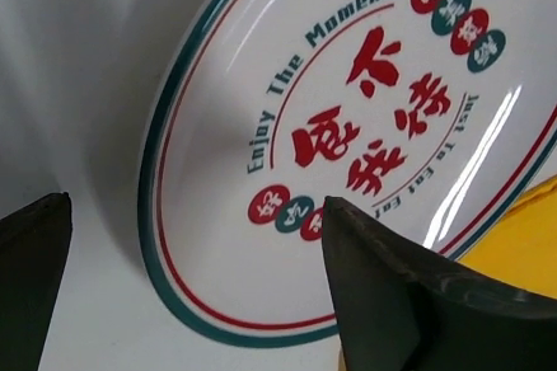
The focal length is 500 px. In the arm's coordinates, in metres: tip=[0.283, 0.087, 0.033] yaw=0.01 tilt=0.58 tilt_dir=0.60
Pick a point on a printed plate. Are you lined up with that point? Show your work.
Printed plate: pixel (385, 84)
Where the gripper would land: (166, 172)
Gap right in the picture ≈ 0.089 m
Gap up in the picture ≈ 0.014 m
Picture right, in the arm's axes = (cos(yaw), sin(yaw)) = (cos(0.01), sin(0.01)) = (1.000, 0.010)
Picture up, in the arm's axes = (-sin(yaw), cos(yaw)) = (-0.010, 1.000)
Move = gap right * picture right + gap up * picture up = 0.089 * (1.000, 0.010) + 0.014 * (-0.010, 1.000) = (0.089, 0.015) m
New position = tip + move = (0.283, 0.087) + (0.089, 0.015) = (0.372, 0.102) m
Distance to move = sqrt(0.089^2 + 0.015^2) = 0.090 m
Lined up (within 0.02 m)? 0.090 >= 0.02, so no
